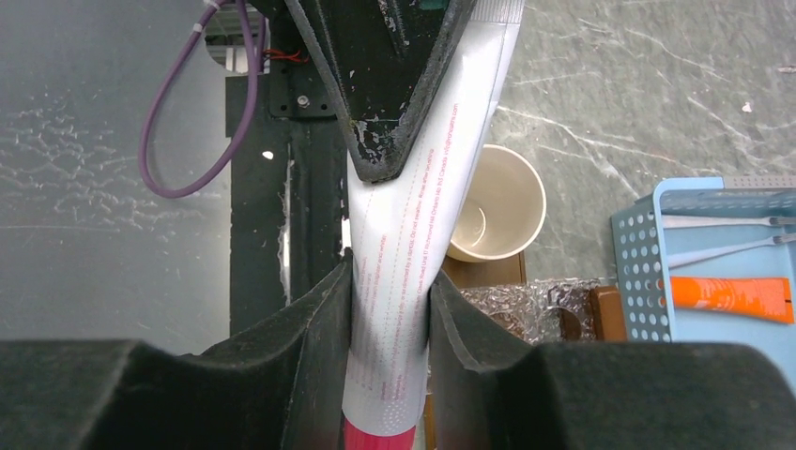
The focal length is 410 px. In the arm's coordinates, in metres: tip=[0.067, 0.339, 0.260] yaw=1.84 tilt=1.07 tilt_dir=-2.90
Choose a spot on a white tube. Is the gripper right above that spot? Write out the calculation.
White tube: at (405, 210)
Going straight down, the gripper lands at: (389, 274)
Gap right in the picture ≈ 0.005 m
Gap up in the picture ≈ 0.016 m
Picture right, in the arm's axes = (cos(yaw), sin(yaw)) = (cos(1.84), sin(1.84)) = (-0.266, 0.964)
Picture up, in the arm's axes = (-sin(yaw), cos(yaw)) = (-0.964, -0.266)
Move = gap right × picture right + gap up × picture up = 0.005 × (-0.266, 0.964) + 0.016 × (-0.964, -0.266) = (-0.017, 0.001) m
Target = tip + move = (0.067, 0.339) + (-0.017, 0.001) = (0.050, 0.340) m
Distance to move = √((-0.017)² + 0.001²) = 0.017 m
Lined up (within 0.02 m)? 0.017 < 0.02, so yes
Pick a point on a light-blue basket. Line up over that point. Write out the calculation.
Light-blue basket: at (730, 196)
Going straight down, the gripper lands at: (389, 274)
Gap right in the picture ≈ 0.314 m
Gap up in the picture ≈ 0.088 m
Picture right, in the arm's axes = (cos(yaw), sin(yaw)) = (cos(1.84), sin(1.84)) = (-0.266, 0.964)
Picture up, in the arm's axes = (-sin(yaw), cos(yaw)) = (-0.964, -0.266)
Move = gap right × picture right + gap up × picture up = 0.314 × (-0.266, 0.964) + 0.088 × (-0.964, -0.266) = (-0.168, 0.279) m
Target = tip + move = (0.067, 0.339) + (-0.168, 0.279) = (-0.101, 0.618) m
Distance to move = √((-0.168)² + 0.279²) = 0.326 m
Already lined up (within 0.02 m)? 0.326 ≥ 0.02, so no
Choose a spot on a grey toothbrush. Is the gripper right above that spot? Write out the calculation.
Grey toothbrush: at (686, 258)
Going straight down, the gripper lands at: (389, 274)
Gap right in the picture ≈ 0.300 m
Gap up in the picture ≈ 0.035 m
Picture right, in the arm's axes = (cos(yaw), sin(yaw)) = (cos(1.84), sin(1.84)) = (-0.266, 0.964)
Picture up, in the arm's axes = (-sin(yaw), cos(yaw)) = (-0.964, -0.266)
Move = gap right × picture right + gap up × picture up = 0.300 × (-0.266, 0.964) + 0.035 × (-0.964, -0.266) = (-0.114, 0.280) m
Target = tip + move = (0.067, 0.339) + (-0.114, 0.280) = (-0.047, 0.619) m
Distance to move = √((-0.114)² + 0.280²) = 0.302 m
Lined up (within 0.02 m)? 0.302 ≥ 0.02, so no
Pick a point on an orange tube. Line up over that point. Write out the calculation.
Orange tube: at (756, 297)
Going straight down, the gripper lands at: (389, 274)
Gap right in the picture ≈ 0.358 m
Gap up in the picture ≈ -0.003 m
Picture right, in the arm's axes = (cos(yaw), sin(yaw)) = (cos(1.84), sin(1.84)) = (-0.266, 0.964)
Picture up, in the arm's axes = (-sin(yaw), cos(yaw)) = (-0.964, -0.266)
Move = gap right × picture right + gap up × picture up = 0.358 × (-0.266, 0.964) + (-0.003) × (-0.964, -0.266) = (-0.092, 0.346) m
Target = tip + move = (0.067, 0.339) + (-0.092, 0.346) = (-0.025, 0.685) m
Distance to move = √((-0.092)² + 0.346²) = 0.358 m
Already lined up (within 0.02 m)? 0.358 ≥ 0.02, so no
